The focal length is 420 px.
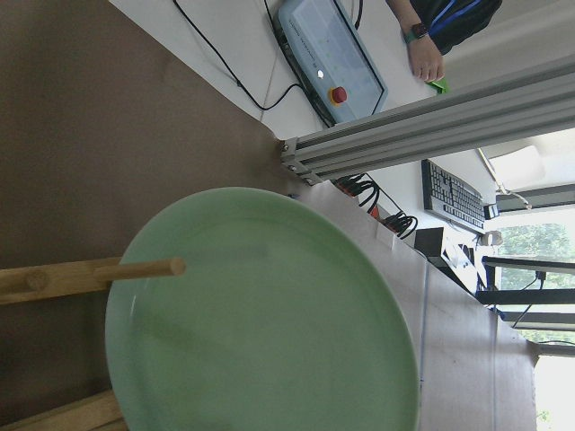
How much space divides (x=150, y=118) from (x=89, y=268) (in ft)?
0.595

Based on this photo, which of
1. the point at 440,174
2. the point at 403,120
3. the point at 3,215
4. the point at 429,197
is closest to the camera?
the point at 3,215

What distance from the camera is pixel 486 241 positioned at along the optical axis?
1.448m

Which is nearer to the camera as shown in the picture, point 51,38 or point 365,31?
point 51,38

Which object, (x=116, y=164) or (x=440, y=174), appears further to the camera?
(x=440, y=174)

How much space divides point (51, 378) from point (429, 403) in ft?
2.148

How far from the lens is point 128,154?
36.5 centimetres

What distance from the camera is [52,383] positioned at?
0.299 metres

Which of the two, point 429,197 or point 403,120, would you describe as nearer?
point 403,120

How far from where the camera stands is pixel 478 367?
96.4 centimetres

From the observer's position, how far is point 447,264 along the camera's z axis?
1.004 metres

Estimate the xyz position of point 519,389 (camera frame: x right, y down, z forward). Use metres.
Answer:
(0.662, 0.490, 1.189)

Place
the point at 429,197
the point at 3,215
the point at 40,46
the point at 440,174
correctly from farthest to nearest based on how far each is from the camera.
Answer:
the point at 440,174
the point at 429,197
the point at 40,46
the point at 3,215

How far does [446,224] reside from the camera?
1213mm

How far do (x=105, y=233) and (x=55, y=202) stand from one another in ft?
0.146

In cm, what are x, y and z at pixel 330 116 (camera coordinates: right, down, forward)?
(8.0, -19.4, 79.6)

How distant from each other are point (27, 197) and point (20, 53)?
10.9 centimetres

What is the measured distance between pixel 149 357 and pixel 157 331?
18 mm

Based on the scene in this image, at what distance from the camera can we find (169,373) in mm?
290

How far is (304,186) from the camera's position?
548 mm

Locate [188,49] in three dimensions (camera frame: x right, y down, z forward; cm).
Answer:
(-13.8, -23.3, 57.9)

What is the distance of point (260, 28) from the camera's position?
703 mm

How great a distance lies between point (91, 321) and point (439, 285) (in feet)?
2.311
